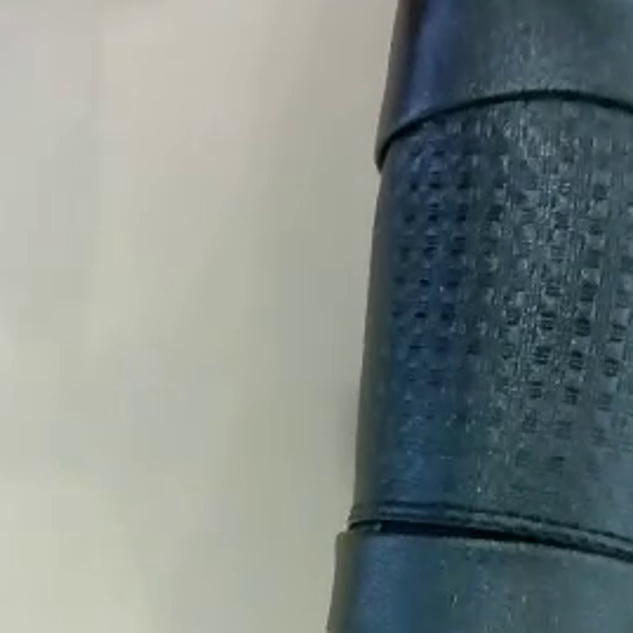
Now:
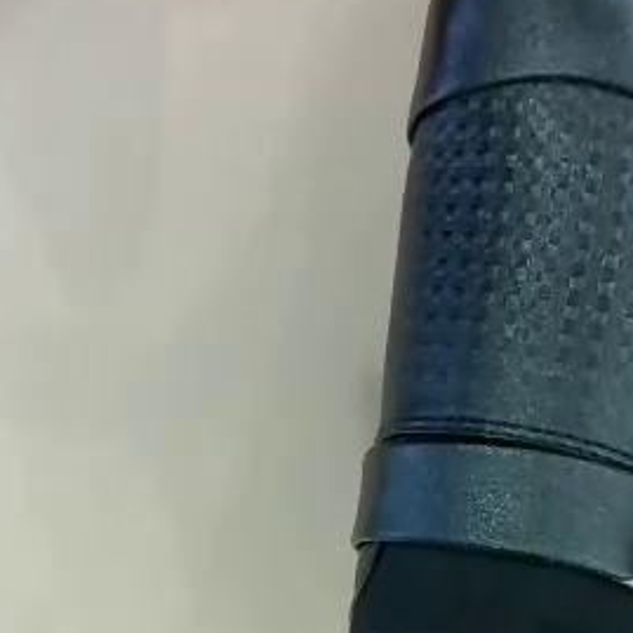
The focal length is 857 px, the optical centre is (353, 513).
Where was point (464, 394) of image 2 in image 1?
[449, 476]
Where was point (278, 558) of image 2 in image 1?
[252, 613]
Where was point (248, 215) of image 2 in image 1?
[201, 247]
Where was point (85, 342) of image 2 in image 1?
[34, 386]
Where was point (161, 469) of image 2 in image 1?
[121, 520]
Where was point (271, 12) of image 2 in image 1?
[219, 17]
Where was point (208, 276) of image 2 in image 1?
[161, 315]
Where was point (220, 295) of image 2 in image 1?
[174, 335]
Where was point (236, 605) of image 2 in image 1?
out of view
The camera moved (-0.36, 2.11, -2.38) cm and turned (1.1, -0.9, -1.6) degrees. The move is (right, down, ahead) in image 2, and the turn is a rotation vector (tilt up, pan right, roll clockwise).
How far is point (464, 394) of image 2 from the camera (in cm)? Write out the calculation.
Match in image 1: (449, 476)
Lens distortion: small
Without the rotation = (449, 476) rotated by (-1.1, 0.9, 1.6) degrees = (463, 495)
Disparity in y = 495 - 394 = 101 px
Pixels from centre = 495 - 513 = -18 px
Depth = (focal length * move down - pixels from centre * move ahead) / disparity = (857 * 2.11 - (-18) * (-2.38)) / 101 = (1808.27 - 42.84) / 101 = 1765.43 / 101 = 17.5 cm
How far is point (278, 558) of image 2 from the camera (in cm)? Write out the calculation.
Match in image 1: (252, 613)
Lens distortion: small
Without the rotation = (252, 613) rotated by (-1.1, 0.9, 1.6) degrees = (262, 627)
Disparity in y = 627 - 558 = 69 px
Pixels from centre = 627 - 513 = 114 px
Depth = (focal length * move down - pixels from centre * move ahead) / disparity = (857 * 2.11 - 114 * (-2.38)) / 69 = (1808.27 - (-271.32)) / 69 = 2079.59 / 69 = 30.1 cm
